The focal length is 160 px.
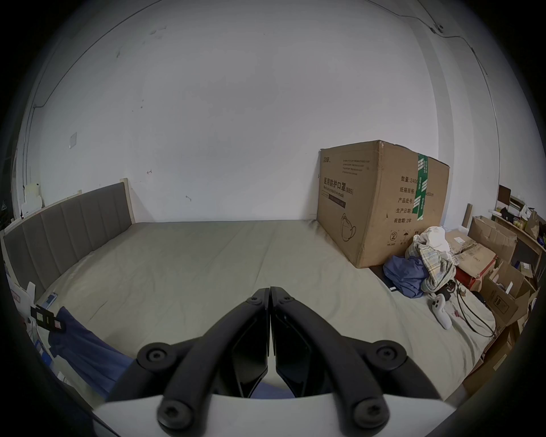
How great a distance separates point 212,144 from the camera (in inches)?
37.55

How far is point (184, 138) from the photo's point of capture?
0.920 metres

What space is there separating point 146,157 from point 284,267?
1.246 meters

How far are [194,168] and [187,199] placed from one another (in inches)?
9.16

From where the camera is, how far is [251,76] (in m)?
0.804

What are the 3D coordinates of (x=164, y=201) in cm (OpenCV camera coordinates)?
(-82.7, -13.5, 104.9)

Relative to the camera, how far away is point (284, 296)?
8.9 centimetres

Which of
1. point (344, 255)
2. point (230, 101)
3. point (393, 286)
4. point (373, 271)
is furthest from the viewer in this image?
point (230, 101)

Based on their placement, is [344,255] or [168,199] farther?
[168,199]

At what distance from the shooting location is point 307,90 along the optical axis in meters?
0.856

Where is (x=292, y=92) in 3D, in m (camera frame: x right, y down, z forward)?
(0.131, -0.848, 0.860)

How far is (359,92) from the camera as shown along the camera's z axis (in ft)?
2.789

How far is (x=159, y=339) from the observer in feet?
0.881

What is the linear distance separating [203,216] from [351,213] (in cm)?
97.1

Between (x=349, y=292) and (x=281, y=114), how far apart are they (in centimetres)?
105.0

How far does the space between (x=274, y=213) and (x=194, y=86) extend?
43.52 inches

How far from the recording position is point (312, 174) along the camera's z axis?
1067mm

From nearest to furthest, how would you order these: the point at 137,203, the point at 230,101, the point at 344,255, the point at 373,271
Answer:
the point at 373,271, the point at 344,255, the point at 230,101, the point at 137,203

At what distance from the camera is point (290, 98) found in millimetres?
877

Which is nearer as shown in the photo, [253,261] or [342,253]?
[253,261]

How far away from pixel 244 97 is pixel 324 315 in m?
1.213

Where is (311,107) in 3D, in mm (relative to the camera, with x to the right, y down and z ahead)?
(256, -747, 904)

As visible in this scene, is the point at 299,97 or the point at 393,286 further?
the point at 299,97
